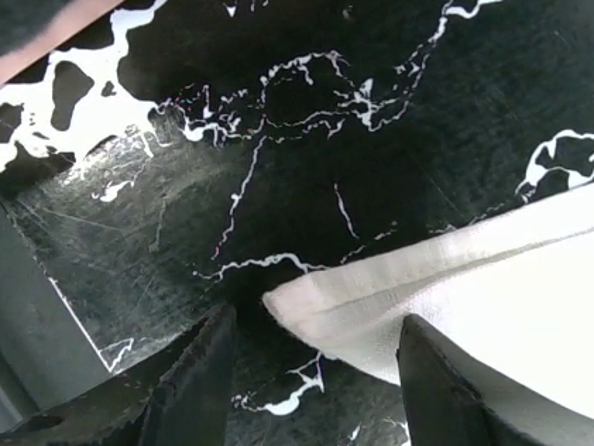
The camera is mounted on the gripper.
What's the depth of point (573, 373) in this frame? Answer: 15.8 centimetres
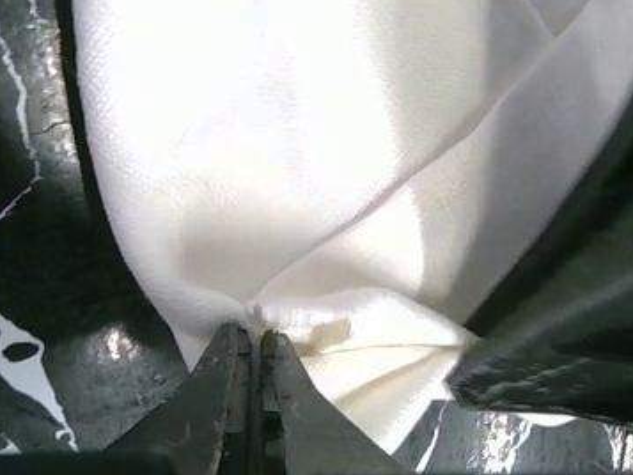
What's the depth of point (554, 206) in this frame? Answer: 20.7 centimetres
